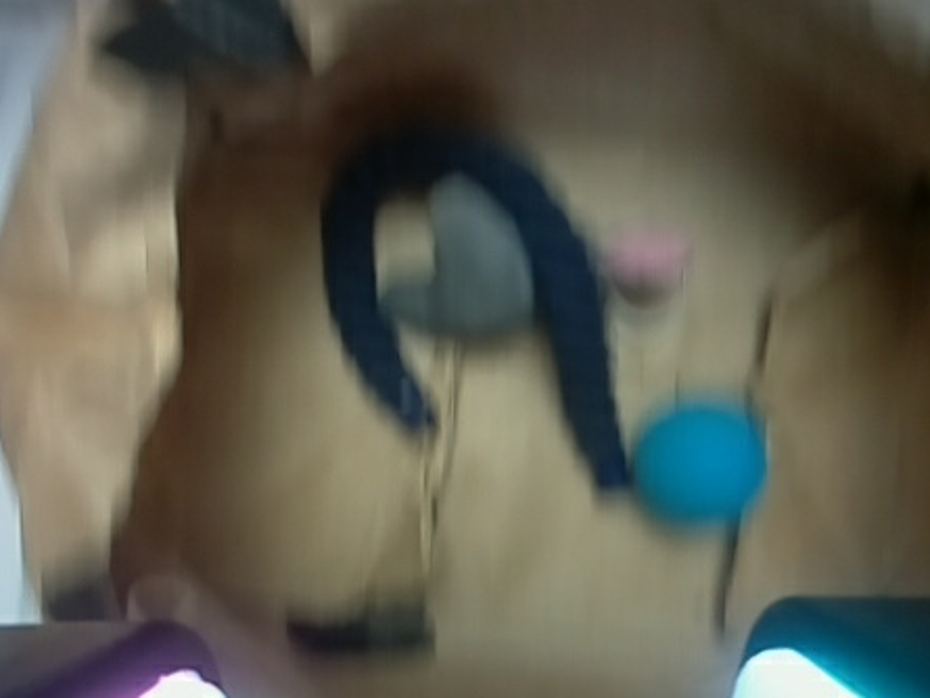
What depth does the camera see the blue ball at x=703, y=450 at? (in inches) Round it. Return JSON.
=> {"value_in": 8}
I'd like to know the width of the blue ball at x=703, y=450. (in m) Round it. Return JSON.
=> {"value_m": 0.04}
